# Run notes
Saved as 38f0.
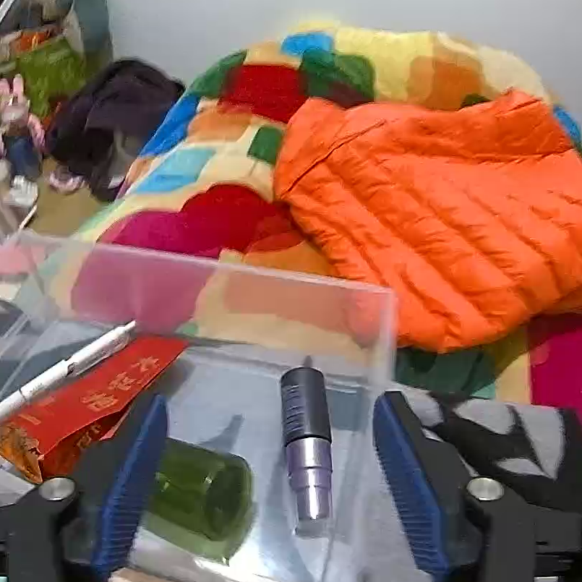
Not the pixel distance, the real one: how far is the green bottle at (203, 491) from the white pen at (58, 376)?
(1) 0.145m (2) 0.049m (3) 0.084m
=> 1
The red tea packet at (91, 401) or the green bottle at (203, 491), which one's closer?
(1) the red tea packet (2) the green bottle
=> 2
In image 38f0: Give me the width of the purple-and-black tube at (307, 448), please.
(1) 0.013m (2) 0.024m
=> 2
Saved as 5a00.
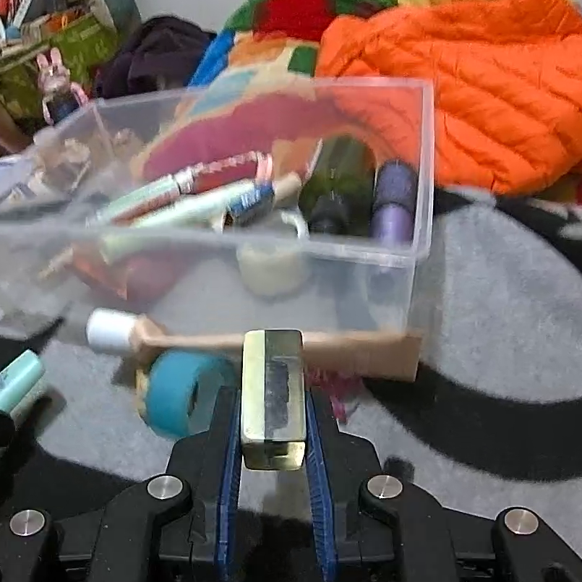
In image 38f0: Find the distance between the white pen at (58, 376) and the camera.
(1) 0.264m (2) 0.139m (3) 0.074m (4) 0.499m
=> 1
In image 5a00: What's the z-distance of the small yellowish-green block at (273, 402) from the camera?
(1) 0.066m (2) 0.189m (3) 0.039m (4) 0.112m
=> 4
